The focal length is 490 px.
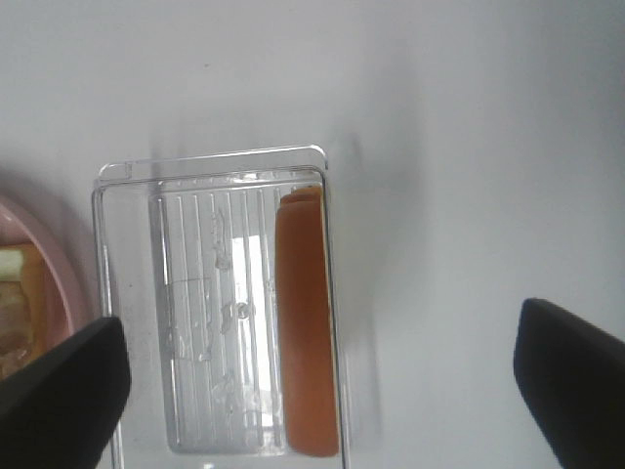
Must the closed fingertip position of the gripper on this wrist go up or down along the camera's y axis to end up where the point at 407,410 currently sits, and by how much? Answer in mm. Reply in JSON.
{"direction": "down", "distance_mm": 91}

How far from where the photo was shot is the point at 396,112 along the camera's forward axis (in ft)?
1.008

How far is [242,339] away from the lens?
1.070ft

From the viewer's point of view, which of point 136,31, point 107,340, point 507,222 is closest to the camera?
point 107,340

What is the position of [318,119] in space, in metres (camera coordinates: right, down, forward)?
(0.004, -0.062, 0.312)

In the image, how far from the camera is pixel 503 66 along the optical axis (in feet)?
0.974

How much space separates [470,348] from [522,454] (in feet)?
0.231

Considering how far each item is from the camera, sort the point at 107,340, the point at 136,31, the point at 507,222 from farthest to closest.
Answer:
the point at 136,31 → the point at 507,222 → the point at 107,340

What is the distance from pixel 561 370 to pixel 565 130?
233 millimetres

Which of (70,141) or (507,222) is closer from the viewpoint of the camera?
(507,222)

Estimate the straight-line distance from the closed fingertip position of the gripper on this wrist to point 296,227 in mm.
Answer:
78

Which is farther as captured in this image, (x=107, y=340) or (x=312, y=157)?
(x=312, y=157)

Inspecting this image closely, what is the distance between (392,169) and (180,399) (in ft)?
0.682

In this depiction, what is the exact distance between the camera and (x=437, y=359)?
1.003ft

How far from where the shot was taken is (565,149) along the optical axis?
29.2 centimetres

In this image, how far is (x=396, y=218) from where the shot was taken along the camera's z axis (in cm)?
30.8

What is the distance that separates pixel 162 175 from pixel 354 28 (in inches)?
6.13

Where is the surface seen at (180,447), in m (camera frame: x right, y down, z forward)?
(-0.090, 0.156, 0.333)

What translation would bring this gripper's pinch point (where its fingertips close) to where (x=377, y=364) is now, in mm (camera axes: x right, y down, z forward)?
(41, 63, 191)

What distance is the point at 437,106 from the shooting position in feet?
0.994

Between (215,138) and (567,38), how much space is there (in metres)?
0.222

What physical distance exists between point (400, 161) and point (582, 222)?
4.40 inches

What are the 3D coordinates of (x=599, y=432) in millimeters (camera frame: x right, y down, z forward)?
(51, 38, 87)

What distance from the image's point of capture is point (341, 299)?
0.315 meters

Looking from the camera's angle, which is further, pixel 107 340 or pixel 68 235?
pixel 68 235

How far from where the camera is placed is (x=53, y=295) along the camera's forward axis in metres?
0.328

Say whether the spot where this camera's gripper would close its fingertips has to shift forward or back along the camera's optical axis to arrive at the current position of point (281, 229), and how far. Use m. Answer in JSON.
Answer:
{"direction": "forward", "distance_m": 0.075}
